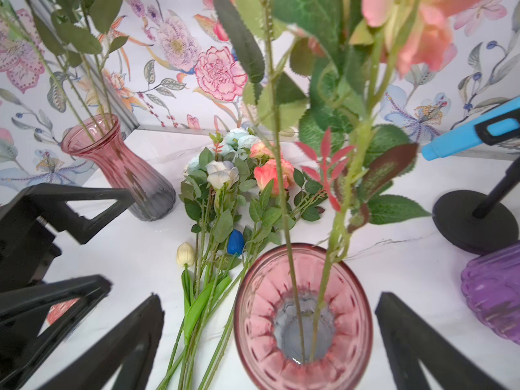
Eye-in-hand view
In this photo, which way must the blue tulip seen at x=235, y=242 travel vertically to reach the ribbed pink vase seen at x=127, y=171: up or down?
up
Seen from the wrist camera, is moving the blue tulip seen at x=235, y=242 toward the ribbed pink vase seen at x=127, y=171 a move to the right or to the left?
left
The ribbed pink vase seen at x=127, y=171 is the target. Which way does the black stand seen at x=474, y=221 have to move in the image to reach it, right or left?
left
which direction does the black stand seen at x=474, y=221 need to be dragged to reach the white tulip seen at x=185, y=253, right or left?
left
